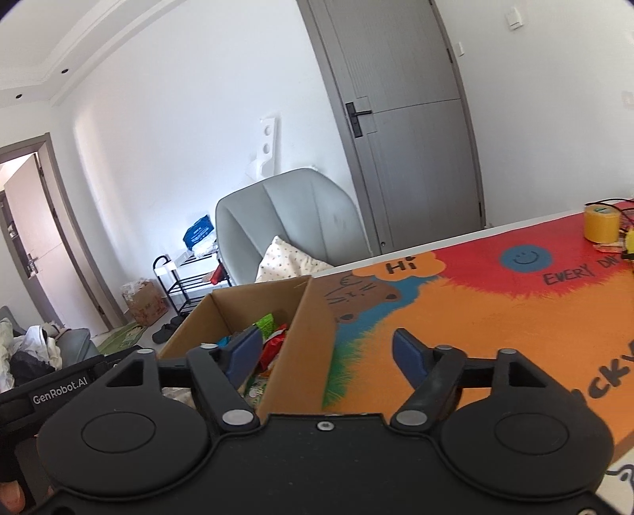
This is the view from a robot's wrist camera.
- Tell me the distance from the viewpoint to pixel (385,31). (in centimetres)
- ~140.4 centimetres
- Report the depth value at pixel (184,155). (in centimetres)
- ~183.3 centimetres
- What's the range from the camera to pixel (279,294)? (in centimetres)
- ~34.9 centimetres
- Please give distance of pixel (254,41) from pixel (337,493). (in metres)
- ~2.089 metres
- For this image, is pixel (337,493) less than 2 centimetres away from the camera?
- no
